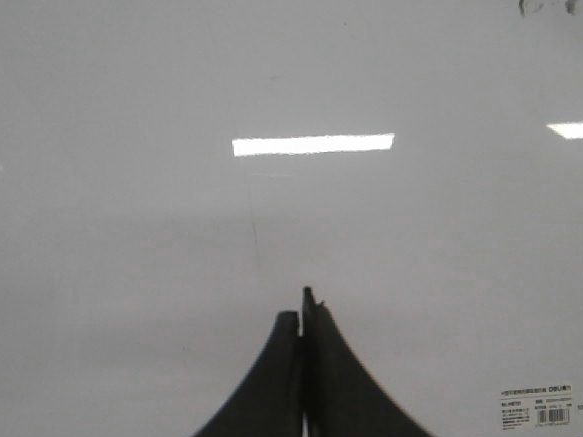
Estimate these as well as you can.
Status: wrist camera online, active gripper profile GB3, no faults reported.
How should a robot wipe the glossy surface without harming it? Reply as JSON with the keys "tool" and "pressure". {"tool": "soft dry cloth", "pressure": "light"}
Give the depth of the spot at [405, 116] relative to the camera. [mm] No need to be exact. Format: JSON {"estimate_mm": 308}
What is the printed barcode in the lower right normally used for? It is normally scanned to identify a product.
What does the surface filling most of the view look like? It is a smooth, pale, glossy surface that reflects bright lights.
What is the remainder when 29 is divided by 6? The remainder is 5.
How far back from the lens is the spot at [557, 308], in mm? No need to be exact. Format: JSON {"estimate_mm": 319}
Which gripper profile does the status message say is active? The active gripper profile is GB3.
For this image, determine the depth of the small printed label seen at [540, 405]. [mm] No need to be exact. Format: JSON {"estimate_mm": 330}
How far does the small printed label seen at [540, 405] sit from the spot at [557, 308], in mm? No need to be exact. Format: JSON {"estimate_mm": 67}
